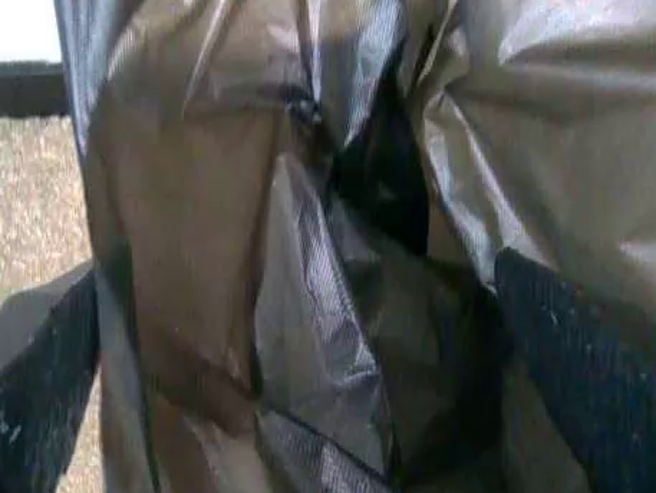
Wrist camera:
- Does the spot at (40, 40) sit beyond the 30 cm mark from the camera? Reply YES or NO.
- YES
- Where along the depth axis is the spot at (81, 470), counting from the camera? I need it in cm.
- It's 32.5 cm away.
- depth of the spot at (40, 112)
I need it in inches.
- Approximately 16.2 in.
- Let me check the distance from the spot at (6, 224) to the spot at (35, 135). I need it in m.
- About 0.073 m.
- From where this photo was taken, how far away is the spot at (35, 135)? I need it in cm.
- 40.5 cm, roughly.
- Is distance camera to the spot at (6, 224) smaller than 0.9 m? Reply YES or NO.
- YES
